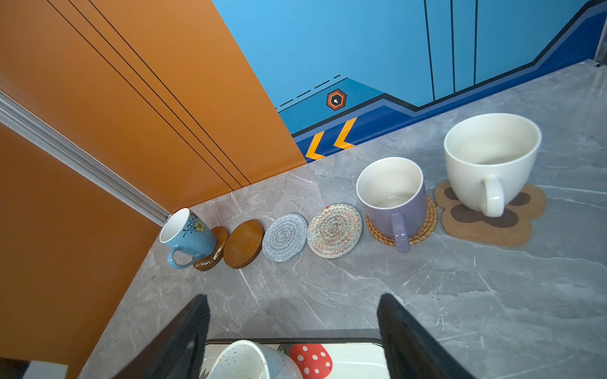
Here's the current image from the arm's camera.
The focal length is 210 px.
the bare brown disc coaster at (243,243) compared to the desk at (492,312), nearer: desk
the grey woven coaster at (285,237) width (centimetres): 11
depth to the tan woven coaster at (427,226) (centimetres): 32
the paw-print coaster at (492,233) depth from viewpoint (centimetres): 27
depth of the cream woven coaster at (334,230) (centimetres): 39
the grey woven coaster at (285,237) camera distance (centimetres): 44
